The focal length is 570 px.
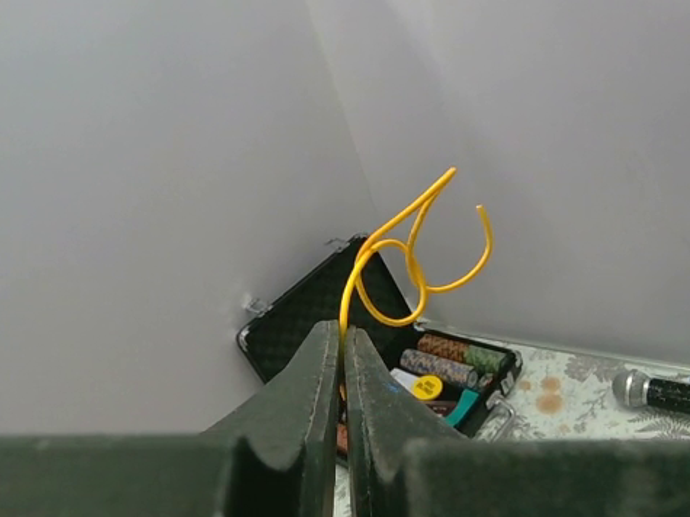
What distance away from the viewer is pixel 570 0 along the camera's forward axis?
674 mm

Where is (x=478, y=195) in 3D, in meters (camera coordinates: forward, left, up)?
(0.915, -0.214, 0.101)

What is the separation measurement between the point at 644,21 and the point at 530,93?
6.45 inches

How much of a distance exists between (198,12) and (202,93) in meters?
0.110

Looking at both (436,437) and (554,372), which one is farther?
(554,372)

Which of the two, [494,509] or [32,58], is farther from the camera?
[32,58]

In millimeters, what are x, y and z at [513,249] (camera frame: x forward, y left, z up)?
(928, -275, 15)

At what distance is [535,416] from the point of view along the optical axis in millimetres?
827

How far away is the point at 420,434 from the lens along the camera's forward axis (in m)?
0.078

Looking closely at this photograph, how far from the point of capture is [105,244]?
0.707 m

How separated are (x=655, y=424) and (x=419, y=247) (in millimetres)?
490

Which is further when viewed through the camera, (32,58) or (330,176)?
(330,176)

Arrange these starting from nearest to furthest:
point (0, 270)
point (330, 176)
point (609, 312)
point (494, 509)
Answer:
point (494, 509) < point (0, 270) < point (609, 312) < point (330, 176)

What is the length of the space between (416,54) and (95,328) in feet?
1.930

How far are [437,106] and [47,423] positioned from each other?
68.6cm

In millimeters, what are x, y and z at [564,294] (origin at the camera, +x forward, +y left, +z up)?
(909, -352, -57)

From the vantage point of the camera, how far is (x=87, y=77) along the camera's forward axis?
68.6cm

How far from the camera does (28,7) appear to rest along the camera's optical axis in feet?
2.086

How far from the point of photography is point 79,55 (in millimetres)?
677

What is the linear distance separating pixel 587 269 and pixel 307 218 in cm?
45.0

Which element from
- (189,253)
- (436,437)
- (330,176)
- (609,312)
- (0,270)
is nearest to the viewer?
(436,437)

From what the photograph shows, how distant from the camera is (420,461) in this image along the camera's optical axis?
0.034 meters

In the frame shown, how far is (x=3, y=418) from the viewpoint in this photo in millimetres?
629
